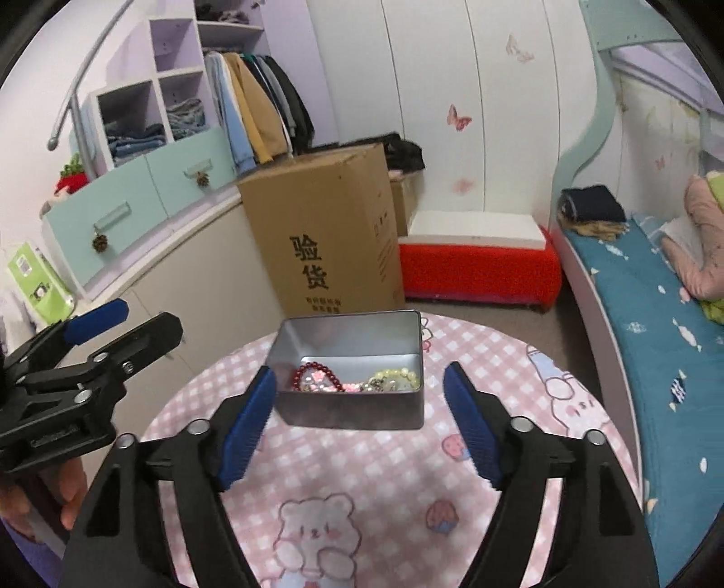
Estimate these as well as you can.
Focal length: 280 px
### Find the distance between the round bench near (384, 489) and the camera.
Roughly 19.9 centimetres.

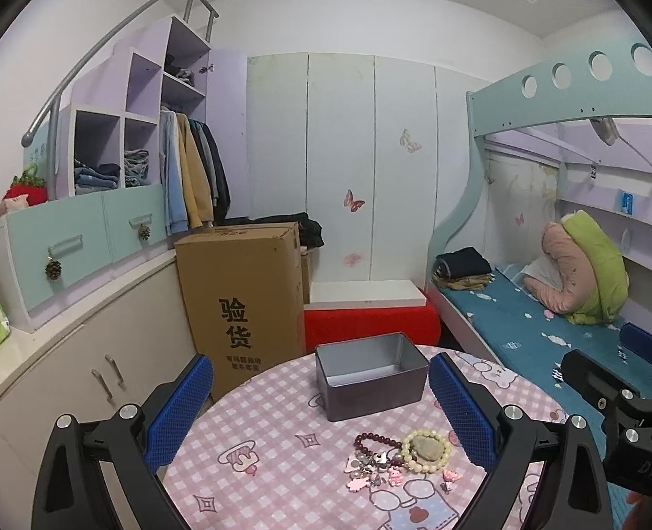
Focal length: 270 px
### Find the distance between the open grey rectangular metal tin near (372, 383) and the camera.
Roughly 31.0 centimetres.

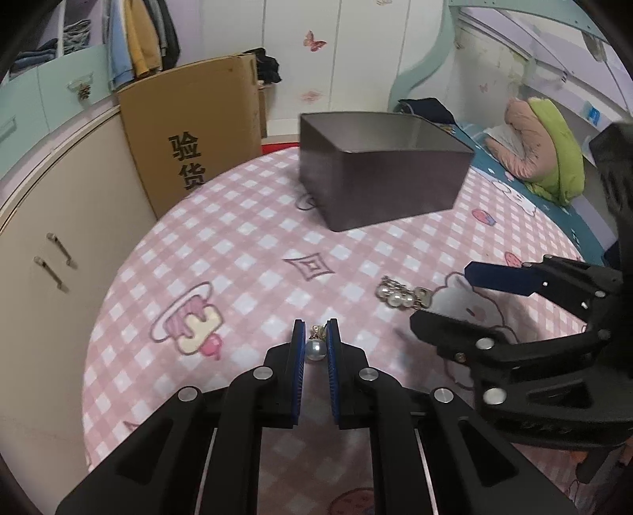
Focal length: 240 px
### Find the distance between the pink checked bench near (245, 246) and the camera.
Roughly 17.9 centimetres.

